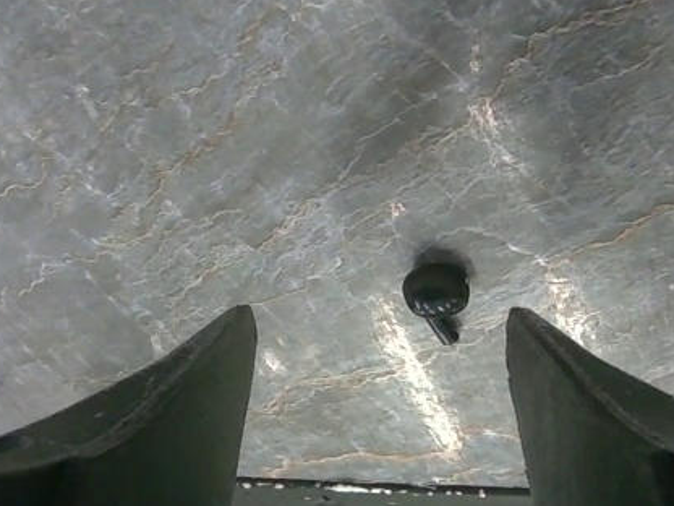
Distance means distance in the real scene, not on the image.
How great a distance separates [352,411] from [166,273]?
0.083 metres

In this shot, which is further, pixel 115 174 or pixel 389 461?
pixel 389 461

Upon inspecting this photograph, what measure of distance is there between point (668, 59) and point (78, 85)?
6.02 inches

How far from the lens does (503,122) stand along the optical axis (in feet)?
0.468

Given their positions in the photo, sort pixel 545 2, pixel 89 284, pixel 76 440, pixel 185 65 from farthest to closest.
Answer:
pixel 89 284, pixel 185 65, pixel 545 2, pixel 76 440

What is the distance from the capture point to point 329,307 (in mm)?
204

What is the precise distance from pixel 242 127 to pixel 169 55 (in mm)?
26

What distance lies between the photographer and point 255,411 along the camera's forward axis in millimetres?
258

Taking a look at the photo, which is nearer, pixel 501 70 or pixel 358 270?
pixel 501 70

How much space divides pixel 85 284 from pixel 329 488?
0.131m

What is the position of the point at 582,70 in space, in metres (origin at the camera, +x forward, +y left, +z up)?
(0.129, -0.052, 0.039)

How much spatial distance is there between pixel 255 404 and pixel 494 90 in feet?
0.540

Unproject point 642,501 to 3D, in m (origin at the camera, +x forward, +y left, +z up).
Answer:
(0.067, -0.033, -0.027)

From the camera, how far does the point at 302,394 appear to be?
23.9 cm

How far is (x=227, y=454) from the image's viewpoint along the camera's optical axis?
12.1cm

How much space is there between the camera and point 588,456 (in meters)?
0.085

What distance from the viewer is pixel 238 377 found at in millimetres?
132

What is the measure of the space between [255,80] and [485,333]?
97 mm

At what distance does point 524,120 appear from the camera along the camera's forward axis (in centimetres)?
14.1

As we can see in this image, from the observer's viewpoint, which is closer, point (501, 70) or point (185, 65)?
point (501, 70)

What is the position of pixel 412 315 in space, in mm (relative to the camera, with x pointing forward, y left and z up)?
(193, -23, -19)

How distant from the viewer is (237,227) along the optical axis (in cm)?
19.6

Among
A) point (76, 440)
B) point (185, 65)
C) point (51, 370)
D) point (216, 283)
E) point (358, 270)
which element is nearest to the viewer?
point (76, 440)
